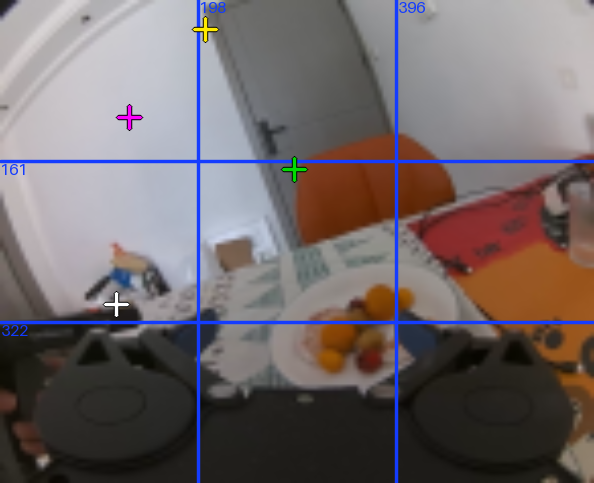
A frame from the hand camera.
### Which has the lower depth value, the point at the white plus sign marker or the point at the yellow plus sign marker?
The point at the yellow plus sign marker

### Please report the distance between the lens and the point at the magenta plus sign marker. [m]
1.47 m

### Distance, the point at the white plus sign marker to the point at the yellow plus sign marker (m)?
2.10 m

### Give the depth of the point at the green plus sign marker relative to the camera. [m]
1.69 m

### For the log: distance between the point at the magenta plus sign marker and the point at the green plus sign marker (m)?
1.23 m

